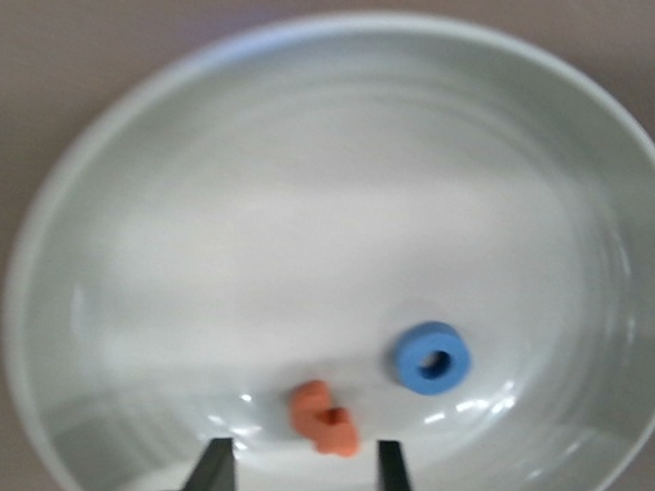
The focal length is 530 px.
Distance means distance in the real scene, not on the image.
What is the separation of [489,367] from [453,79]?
10.0 centimetres

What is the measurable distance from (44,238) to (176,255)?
37 mm

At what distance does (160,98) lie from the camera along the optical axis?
0.394ft

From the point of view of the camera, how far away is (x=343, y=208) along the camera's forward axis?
0.16m

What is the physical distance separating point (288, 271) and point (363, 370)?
0.149ft

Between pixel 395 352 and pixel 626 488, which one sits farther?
pixel 626 488

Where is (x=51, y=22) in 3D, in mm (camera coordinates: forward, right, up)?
(138, -69, 56)

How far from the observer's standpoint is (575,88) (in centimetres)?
12.8

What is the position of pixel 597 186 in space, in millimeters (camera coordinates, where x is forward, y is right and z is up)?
(150, 77, 17)

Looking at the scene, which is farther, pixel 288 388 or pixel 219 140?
pixel 288 388

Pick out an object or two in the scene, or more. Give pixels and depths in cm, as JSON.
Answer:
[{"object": "beige plate", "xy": [147, 191], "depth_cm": 14.5}]

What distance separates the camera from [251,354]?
0.17 m

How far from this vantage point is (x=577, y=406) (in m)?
0.18

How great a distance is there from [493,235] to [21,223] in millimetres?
140

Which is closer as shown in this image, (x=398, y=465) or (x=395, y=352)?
(x=398, y=465)

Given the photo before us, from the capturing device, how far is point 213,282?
0.16m

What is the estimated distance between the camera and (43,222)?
0.13m

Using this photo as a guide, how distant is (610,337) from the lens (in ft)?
0.56
